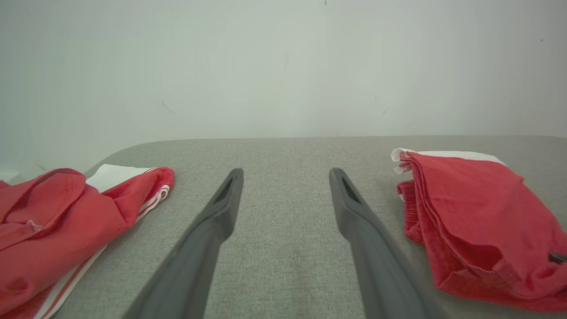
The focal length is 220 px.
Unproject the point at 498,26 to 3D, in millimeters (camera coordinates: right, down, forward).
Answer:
(496, -286, 462)

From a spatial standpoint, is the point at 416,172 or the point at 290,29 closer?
the point at 416,172

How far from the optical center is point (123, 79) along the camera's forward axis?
0.506 meters

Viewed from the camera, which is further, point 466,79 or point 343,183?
point 466,79

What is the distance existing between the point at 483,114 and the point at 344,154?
511 mm

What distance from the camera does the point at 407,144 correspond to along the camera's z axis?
37.5cm

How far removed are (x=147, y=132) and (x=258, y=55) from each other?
0.354m

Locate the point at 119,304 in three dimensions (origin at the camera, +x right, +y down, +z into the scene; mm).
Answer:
(-122, 115, 156)

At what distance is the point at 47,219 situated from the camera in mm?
181

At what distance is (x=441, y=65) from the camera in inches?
19.76

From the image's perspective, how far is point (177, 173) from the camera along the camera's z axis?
0.995ft

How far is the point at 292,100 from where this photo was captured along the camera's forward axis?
536 mm

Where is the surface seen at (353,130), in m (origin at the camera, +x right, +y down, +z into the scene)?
(0.192, -0.059, 0.576)

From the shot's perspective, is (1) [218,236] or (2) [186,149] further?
(2) [186,149]

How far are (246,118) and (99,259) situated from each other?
417mm

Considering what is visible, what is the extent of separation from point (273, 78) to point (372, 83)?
9.50 inches

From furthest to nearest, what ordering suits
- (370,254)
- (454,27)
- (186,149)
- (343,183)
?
(454,27) → (186,149) → (343,183) → (370,254)

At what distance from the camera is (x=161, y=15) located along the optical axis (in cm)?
44.8

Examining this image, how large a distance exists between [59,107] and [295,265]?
2.327 ft

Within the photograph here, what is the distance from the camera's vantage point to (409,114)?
55.8 centimetres

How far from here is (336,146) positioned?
1.206ft

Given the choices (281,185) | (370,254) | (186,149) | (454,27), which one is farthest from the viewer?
(454,27)

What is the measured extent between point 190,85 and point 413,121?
57.3 centimetres
